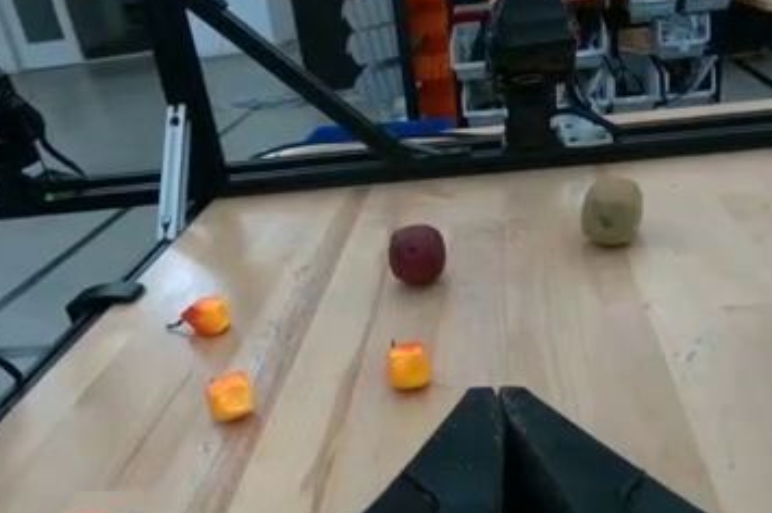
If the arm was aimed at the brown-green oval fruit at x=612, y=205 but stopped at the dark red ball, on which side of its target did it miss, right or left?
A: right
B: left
B
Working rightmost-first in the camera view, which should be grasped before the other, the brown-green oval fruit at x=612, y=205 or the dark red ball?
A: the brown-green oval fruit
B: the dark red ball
A
